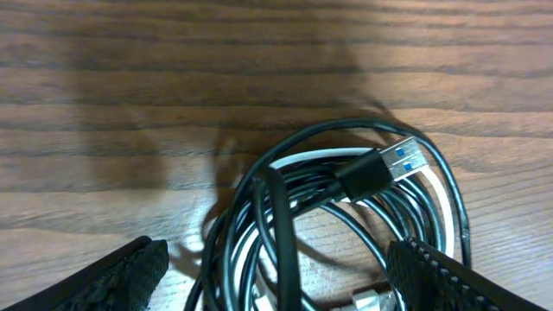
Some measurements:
Along the viewing direction, how far away is the spot at pixel 313,174 in inches? A rough figure will do.
4in
Along the viewing direction, how far away is the spot at pixel 470,244 in inches? A rough figure will do.
7in
Along the viewing direction, how far away is the spot at pixel 406,14 in inches? A rough figure will do.
5in
Along the viewing direction, how far away is the spot at pixel 404,233 in inches? A rough figure will do.
6in
Along the viewing direction, how far away is the spot at pixel 149,263 in inches? A rough figure will do.
3in
Along the viewing direction, how far away is the spot at pixel 165,168 in inches? A rough figure will do.
5in
Is the spot at pixel 108,287 more distant from the camera than 6in? (yes/no)
no
Please compute the straight-line distance between the spot at pixel 404,233 and the spot at pixel 165,168. Answer in inches. A rough figure will do.
5in
